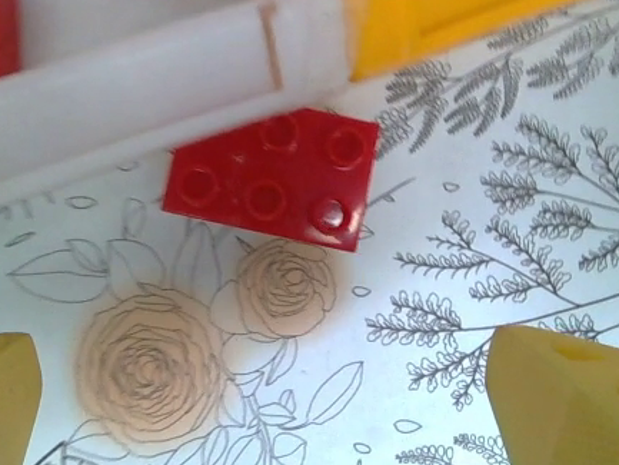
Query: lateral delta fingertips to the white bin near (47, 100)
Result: 4.2 cm left
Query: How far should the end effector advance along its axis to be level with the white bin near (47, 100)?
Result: 3.4 cm
